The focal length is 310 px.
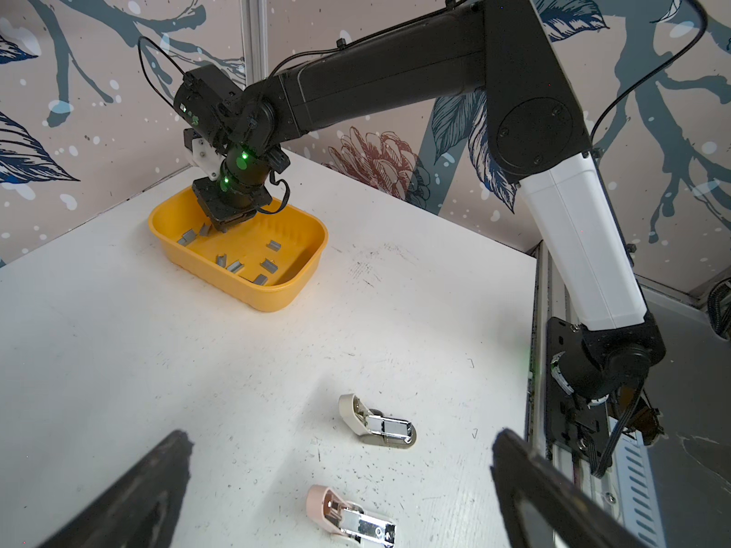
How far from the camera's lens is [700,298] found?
2.087ft

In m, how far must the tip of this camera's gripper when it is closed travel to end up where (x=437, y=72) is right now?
0.257

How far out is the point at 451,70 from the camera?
0.241 metres

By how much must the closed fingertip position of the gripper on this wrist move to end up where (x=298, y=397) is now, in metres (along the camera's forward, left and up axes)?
(0.270, 0.072, -0.089)

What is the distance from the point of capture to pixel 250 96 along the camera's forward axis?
1.007 ft

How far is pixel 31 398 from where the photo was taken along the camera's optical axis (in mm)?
301

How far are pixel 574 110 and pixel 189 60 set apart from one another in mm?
651

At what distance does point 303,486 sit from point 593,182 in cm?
36.7

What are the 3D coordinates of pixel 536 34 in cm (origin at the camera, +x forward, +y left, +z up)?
(20.3, -10.8, 14.3)

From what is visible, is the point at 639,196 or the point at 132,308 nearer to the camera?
the point at 132,308

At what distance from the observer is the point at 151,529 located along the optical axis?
76 mm

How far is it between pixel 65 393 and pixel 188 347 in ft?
0.413

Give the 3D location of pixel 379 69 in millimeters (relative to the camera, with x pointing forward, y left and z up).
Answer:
(259, -11, 161)

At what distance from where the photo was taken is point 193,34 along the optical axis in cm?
54.6

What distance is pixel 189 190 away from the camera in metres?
0.466

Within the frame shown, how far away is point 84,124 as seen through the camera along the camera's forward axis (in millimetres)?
444

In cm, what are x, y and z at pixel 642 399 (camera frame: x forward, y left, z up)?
(44.8, -36.5, -15.6)

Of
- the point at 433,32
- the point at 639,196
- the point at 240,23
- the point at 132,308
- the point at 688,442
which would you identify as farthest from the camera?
the point at 240,23

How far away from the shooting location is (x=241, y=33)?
2.100 feet

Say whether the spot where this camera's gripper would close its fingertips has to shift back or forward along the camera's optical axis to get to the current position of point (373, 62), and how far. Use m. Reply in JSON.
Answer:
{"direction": "forward", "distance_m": 0.162}

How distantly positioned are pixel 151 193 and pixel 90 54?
0.205 m

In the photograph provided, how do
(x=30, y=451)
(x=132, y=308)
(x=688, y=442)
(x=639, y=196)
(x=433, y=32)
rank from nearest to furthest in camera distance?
(x=433, y=32) < (x=30, y=451) < (x=132, y=308) < (x=688, y=442) < (x=639, y=196)

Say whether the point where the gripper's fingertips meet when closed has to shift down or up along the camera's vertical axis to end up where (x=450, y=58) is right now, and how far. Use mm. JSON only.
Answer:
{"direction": "up", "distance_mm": 202}

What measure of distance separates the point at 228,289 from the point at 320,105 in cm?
26.1

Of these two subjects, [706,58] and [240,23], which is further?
[240,23]

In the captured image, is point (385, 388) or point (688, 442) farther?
point (688, 442)

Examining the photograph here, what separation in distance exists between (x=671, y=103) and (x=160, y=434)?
30.79 inches
